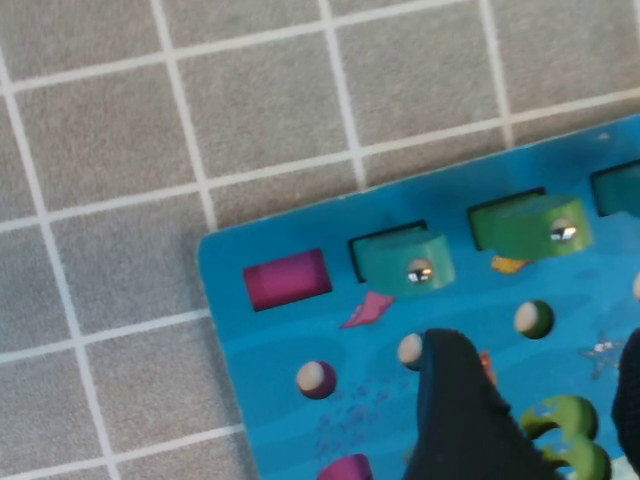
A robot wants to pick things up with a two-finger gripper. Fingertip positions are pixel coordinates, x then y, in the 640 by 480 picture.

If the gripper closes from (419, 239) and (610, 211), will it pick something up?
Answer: No

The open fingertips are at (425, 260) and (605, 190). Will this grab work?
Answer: No

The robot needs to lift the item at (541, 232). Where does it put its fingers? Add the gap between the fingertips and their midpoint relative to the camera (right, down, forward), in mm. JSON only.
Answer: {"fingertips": [[499, 168], [534, 282]], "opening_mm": 35, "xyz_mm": [57, -6, 178]}

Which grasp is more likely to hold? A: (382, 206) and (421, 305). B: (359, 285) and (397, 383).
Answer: A

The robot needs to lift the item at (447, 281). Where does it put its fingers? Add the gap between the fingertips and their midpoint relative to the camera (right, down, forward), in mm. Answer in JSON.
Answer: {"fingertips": [[382, 199], [409, 315]], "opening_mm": 35, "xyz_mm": [22, 3, 177]}

